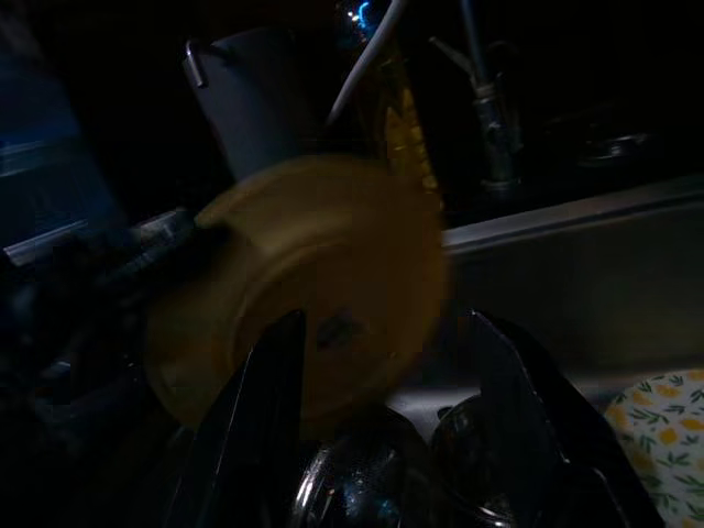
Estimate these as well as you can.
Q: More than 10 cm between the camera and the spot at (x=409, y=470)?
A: yes
